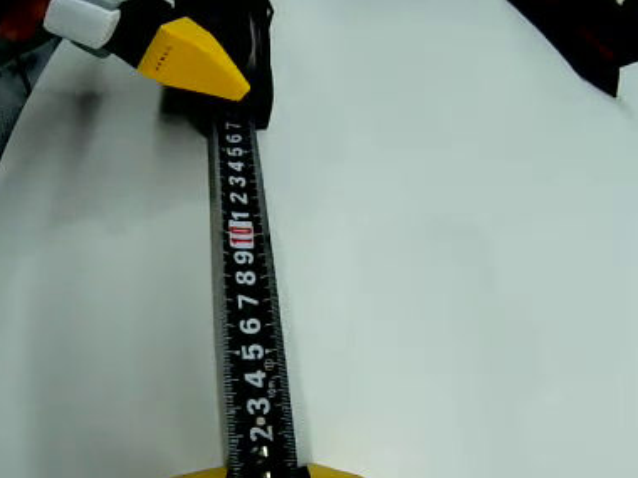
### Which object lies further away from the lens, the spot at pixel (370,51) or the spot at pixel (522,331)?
spot at pixel (370,51)

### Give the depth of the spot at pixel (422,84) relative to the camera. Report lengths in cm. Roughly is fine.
23

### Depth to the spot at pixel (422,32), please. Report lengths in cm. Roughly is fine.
27

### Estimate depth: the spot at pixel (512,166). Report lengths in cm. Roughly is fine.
20

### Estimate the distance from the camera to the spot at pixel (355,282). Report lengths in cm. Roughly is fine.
15

